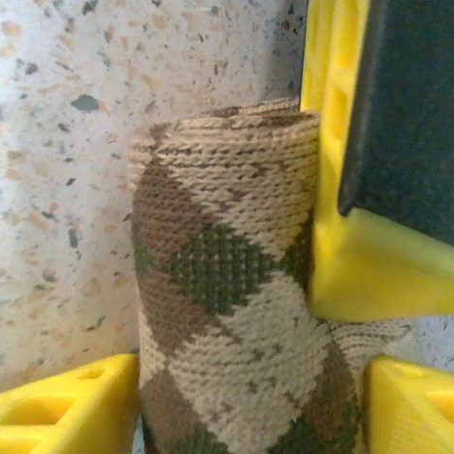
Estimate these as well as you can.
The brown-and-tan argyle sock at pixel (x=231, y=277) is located 4.0 cm from the end effector's fingertips.
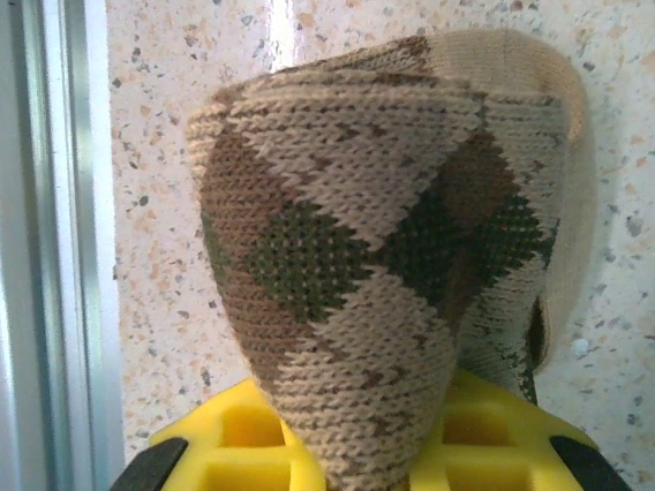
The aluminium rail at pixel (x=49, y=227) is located 11.8 cm from the end effector's fingertips.
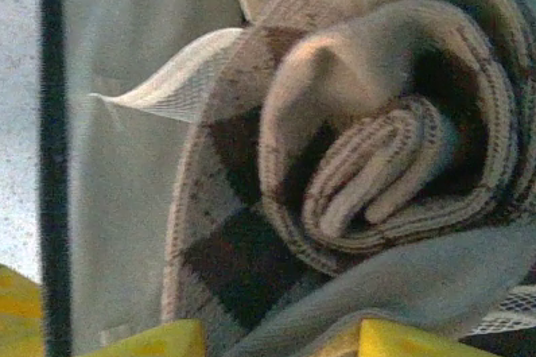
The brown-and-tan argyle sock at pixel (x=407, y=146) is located 4.6 cm from the end effector's fingertips.
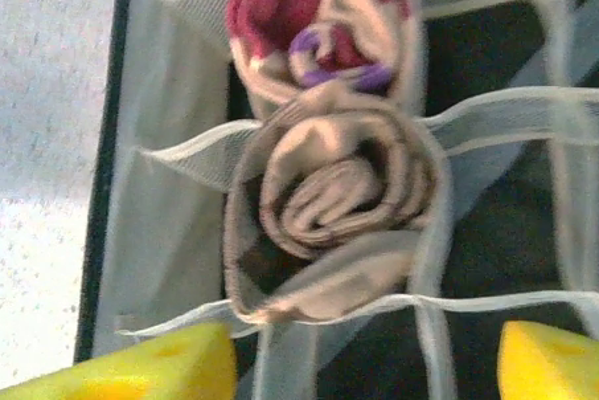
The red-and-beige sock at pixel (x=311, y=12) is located 16.4 cm from the end effector's fingertips.
